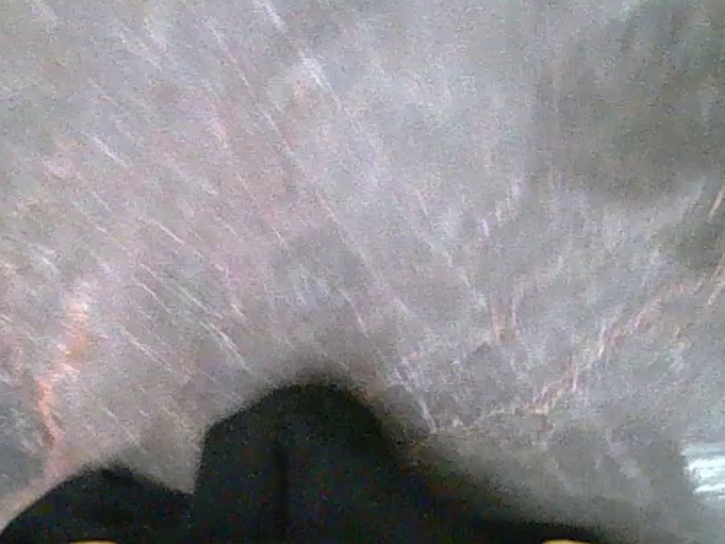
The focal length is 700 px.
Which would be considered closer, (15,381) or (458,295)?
(458,295)

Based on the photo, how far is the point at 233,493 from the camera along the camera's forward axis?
18.7 centimetres

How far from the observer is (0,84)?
199mm

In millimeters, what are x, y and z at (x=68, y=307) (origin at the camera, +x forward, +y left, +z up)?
(231, 101, -12)

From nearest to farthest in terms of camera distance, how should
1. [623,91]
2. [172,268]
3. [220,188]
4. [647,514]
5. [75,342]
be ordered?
[623,91] < [647,514] < [220,188] < [172,268] < [75,342]

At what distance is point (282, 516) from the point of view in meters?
0.180

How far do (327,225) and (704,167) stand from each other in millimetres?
78

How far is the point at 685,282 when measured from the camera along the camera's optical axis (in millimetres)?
127

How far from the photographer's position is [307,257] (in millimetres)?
168

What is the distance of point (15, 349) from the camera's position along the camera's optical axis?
0.264 metres

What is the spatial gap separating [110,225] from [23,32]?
56 millimetres

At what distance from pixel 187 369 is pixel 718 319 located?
14.8 centimetres

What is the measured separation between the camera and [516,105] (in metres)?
0.129

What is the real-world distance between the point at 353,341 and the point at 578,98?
3.11 inches

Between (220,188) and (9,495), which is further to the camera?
(9,495)

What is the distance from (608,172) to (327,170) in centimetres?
5.9

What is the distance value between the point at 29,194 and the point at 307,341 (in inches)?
4.19

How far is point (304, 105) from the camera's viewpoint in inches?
5.94

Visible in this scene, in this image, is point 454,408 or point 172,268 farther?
point 172,268

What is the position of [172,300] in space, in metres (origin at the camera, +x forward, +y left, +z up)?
(0.201, 0.056, -0.008)

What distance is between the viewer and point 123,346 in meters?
0.225

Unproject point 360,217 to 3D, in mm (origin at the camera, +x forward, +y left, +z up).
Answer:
(156, 1, 12)

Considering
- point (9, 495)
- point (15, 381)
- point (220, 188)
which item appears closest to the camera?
point (220, 188)
